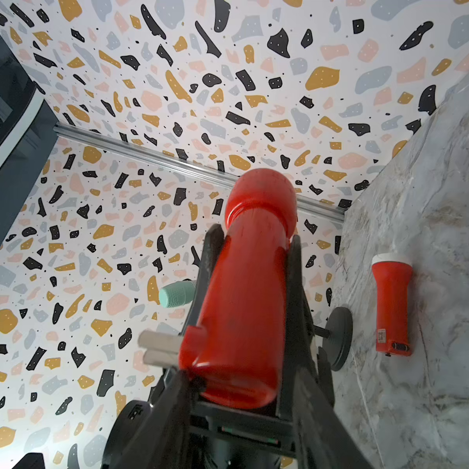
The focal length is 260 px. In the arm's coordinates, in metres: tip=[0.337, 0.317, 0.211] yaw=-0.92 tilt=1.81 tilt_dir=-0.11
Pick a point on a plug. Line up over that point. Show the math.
Plug: at (158, 346)
Where the gripper would land: (243, 382)
Error right in the picture: about -0.001 m
Error up in the picture: about 0.004 m
Picture right, in the arm's axes = (cos(yaw), sin(yaw)) = (cos(-0.92), sin(-0.92)) = (0.606, -0.796)
Picture up, in the arm's axes = (-sin(yaw), cos(yaw)) = (0.796, 0.606)
Move = error right * picture right + error up * picture up = -0.001 * (0.606, -0.796) + 0.004 * (0.796, 0.606) = (0.003, 0.003) m
New position = tip + move = (0.337, 0.317) + (0.003, 0.003) = (0.340, 0.320) m
Length of the move = sqrt(0.003^2 + 0.003^2) = 0.004 m
Lined up before the move (within 0.02 m)? 0.004 < 0.02, so yes
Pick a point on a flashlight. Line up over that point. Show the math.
Flashlight: at (246, 283)
Where the gripper would land: (243, 382)
Error right in the picture: about 0.032 m
Error up in the picture: about 0.002 m
Picture right, in the arm's axes = (cos(yaw), sin(yaw)) = (cos(-0.92), sin(-0.92)) = (0.606, -0.796)
Picture up, in the arm's axes = (-sin(yaw), cos(yaw)) = (0.796, 0.606)
Move = error right * picture right + error up * picture up = 0.032 * (0.606, -0.796) + 0.002 * (0.796, 0.606) = (0.021, -0.024) m
New position = tip + move = (0.337, 0.317) + (0.021, -0.024) = (0.358, 0.293) m
Length of the move = sqrt(0.021^2 + (-0.024)^2) = 0.032 m
Lined up before the move (within 0.02 m)? 0.032 >= 0.02, so no
